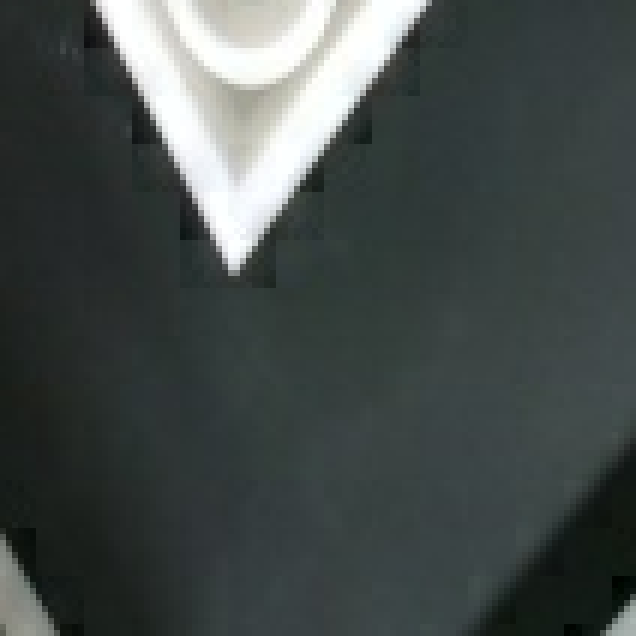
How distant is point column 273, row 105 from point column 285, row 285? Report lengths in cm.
4.0
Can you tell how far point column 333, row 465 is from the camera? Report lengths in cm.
20.2
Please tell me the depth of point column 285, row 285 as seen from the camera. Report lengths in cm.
19.3
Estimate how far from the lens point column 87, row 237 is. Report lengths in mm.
190
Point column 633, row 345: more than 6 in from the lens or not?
Yes
